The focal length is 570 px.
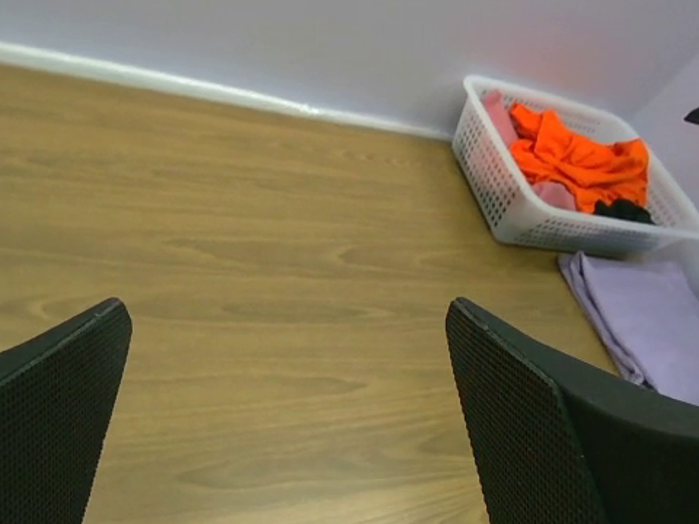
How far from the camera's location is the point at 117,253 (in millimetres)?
503

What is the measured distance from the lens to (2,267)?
44.6 centimetres

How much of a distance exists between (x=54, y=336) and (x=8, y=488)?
3.2cm

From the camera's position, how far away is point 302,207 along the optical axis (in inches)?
25.49

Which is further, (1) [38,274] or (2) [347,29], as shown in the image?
(2) [347,29]

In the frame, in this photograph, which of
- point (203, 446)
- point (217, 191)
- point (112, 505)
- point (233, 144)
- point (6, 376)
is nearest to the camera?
point (6, 376)

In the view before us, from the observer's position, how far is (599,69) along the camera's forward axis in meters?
0.881

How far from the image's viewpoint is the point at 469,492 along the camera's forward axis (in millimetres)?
519

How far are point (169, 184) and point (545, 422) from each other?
0.545 meters

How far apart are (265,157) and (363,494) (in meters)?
0.390

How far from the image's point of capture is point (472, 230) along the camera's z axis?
2.513ft

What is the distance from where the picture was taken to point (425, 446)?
1.732ft

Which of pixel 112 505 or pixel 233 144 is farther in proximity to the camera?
pixel 233 144

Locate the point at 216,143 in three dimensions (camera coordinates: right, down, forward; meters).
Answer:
(-0.156, -0.138, 0.650)

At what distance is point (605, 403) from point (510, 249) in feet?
2.349

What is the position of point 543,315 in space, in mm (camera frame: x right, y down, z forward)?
(238, 65, 721)

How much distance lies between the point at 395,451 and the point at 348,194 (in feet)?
1.034

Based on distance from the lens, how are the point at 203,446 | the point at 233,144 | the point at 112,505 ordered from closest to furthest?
the point at 112,505 → the point at 203,446 → the point at 233,144

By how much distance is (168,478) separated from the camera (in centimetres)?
41.1

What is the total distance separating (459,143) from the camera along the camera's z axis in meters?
0.829

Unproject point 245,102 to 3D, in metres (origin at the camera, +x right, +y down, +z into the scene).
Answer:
(-0.135, -0.206, 0.722)

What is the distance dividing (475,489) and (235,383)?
236 millimetres

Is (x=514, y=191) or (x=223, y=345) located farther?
(x=514, y=191)
